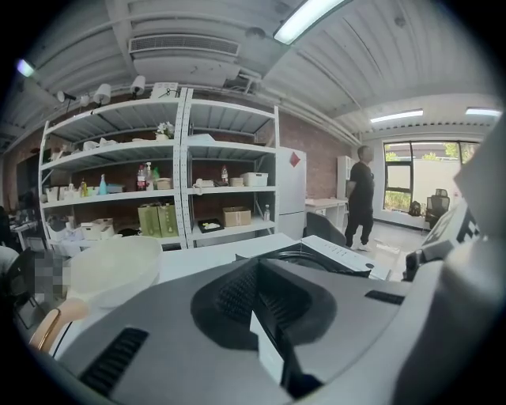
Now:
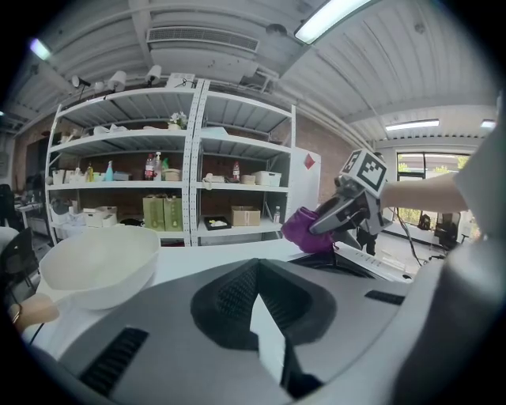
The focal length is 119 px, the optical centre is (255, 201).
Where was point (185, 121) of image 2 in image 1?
[172, 130]
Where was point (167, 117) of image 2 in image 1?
[154, 126]
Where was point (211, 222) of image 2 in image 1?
[205, 225]
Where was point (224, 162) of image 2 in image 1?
[213, 166]
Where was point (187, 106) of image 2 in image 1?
[173, 115]
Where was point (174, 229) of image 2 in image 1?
[170, 235]
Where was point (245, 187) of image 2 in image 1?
[234, 190]
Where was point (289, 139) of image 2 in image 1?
[274, 140]
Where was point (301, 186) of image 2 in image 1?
[288, 183]
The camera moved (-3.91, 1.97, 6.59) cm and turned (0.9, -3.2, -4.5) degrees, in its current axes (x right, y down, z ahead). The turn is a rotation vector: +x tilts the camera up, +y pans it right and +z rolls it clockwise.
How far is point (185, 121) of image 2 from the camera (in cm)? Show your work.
Same point in image 1: (172, 130)
Lens distortion: too large to triangulate
Depth ≈ 85.6 cm
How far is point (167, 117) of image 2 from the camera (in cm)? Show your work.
Same point in image 1: (154, 126)
Lens distortion: too large to triangulate
Depth ≈ 113.0 cm
